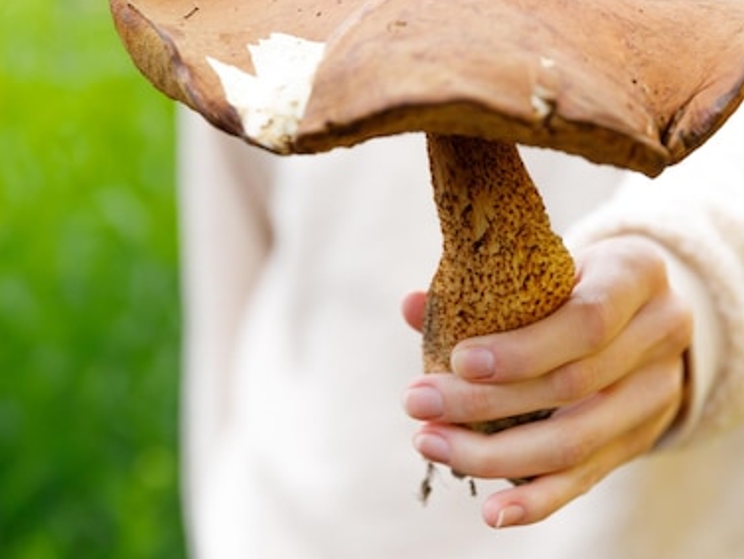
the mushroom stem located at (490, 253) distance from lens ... 0.81m
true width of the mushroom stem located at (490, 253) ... 0.04m
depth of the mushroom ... 0.71m
